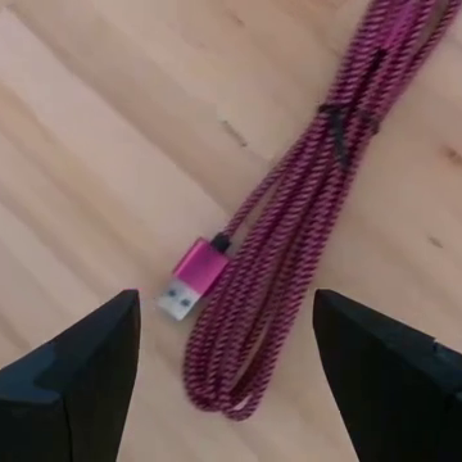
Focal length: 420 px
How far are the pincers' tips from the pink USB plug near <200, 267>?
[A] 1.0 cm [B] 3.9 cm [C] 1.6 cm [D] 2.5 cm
B
